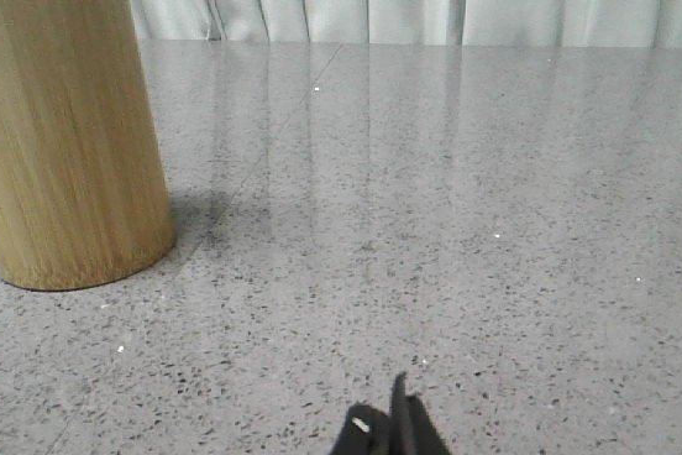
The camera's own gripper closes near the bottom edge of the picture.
**Figure out whether the bamboo holder near (75, 194) lies left or right of the hand.**
Left

**What distance is the bamboo holder near (75, 194) from the camera at?**
About 249 mm

**Up or down in my own frame, to aim at the bamboo holder near (75, 194)?**
Up

